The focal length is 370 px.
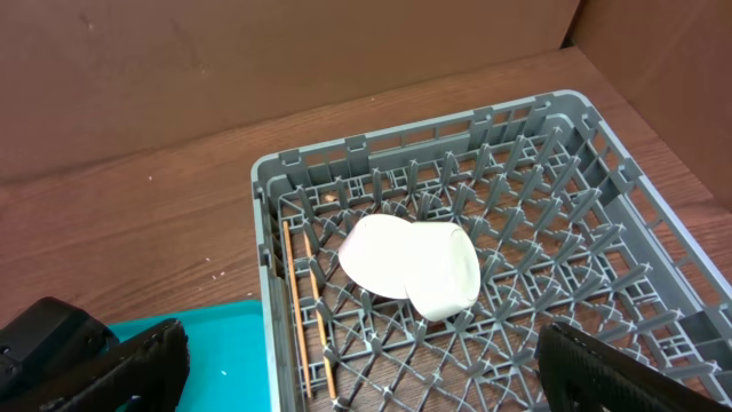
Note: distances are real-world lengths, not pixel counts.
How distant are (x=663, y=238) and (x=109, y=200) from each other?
2.741 ft

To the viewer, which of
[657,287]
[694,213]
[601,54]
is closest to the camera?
[657,287]

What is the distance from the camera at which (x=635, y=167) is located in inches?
18.05

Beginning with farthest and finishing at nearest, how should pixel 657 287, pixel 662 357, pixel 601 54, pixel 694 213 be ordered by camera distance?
pixel 601 54 → pixel 694 213 → pixel 657 287 → pixel 662 357

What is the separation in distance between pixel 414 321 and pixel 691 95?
0.514 m

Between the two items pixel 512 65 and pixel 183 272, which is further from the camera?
pixel 512 65

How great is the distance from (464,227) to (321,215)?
21.2 centimetres

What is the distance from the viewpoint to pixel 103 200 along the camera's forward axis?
0.630m

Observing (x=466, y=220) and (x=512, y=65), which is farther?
(x=512, y=65)

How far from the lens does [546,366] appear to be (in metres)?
0.092

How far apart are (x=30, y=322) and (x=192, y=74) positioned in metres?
0.413

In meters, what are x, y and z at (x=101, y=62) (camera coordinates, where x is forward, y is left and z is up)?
(0.523, 0.372, 0.202)

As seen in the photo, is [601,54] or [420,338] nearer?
[420,338]

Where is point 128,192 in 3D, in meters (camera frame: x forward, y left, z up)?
(0.634, 0.403, 0.020)

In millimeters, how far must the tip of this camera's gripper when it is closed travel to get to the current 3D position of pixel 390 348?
396

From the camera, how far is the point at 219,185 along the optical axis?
2.052 ft

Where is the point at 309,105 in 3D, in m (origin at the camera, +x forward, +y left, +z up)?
(0.689, 0.099, 0.183)

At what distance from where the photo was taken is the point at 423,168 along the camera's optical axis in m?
0.597

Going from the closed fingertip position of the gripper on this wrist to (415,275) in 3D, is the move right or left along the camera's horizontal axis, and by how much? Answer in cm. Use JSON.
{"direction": "right", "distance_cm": 5.7}

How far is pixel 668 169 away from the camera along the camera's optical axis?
0.569 meters

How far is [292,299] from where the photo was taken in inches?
19.54

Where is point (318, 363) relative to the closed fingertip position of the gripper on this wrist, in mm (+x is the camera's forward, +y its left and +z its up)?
(359, 54, -160)

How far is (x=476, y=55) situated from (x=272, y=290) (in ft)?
1.816

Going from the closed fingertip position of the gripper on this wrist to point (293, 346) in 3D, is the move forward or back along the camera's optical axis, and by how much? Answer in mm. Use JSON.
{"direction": "forward", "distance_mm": 358}

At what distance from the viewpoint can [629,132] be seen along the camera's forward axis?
24.00 inches

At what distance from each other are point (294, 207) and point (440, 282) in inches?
10.32

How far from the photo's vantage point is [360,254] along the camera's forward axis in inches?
16.84
